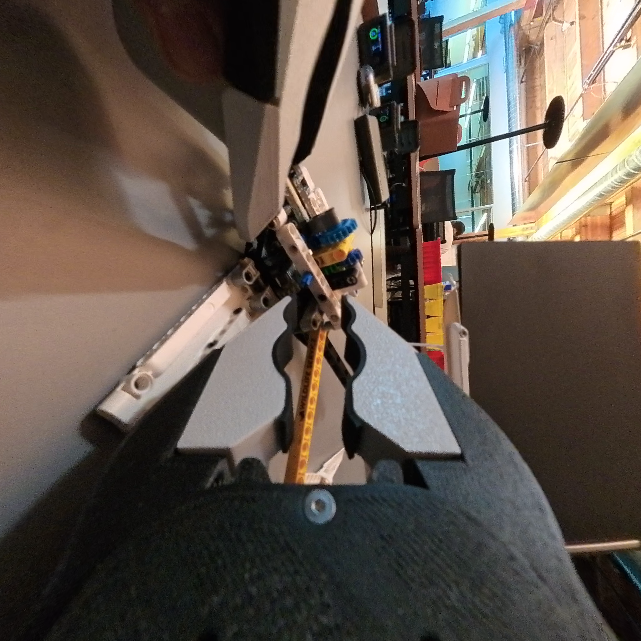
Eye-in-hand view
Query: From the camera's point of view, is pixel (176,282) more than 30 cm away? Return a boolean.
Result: False
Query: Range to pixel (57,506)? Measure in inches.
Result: Roughly 2.9 in
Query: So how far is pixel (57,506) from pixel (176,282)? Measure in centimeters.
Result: Roughly 7.8 cm
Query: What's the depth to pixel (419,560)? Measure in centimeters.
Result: Roughly 4.3 cm
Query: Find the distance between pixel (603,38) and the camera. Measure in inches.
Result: Roughly 155.7 in
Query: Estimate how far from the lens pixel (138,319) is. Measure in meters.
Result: Roughly 0.097 m
